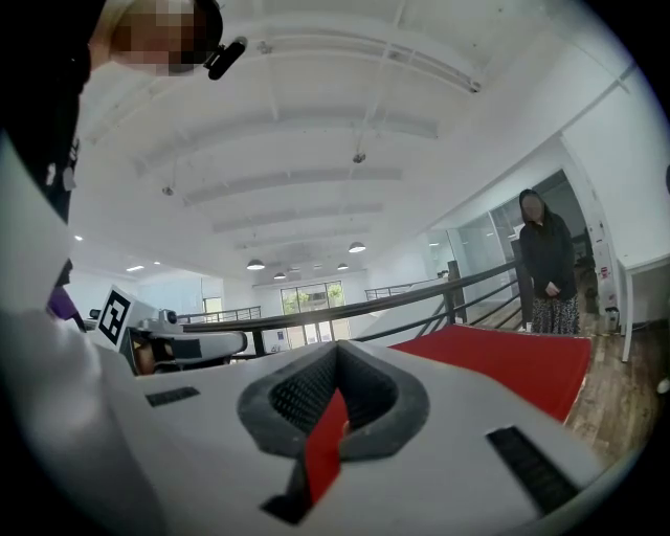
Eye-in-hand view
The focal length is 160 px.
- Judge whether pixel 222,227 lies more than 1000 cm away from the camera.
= no
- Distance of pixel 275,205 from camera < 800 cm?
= yes
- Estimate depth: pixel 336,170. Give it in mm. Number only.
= 3458
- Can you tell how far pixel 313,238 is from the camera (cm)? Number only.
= 574.1
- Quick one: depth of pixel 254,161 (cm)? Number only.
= 270.1
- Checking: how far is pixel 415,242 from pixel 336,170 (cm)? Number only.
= 283.0
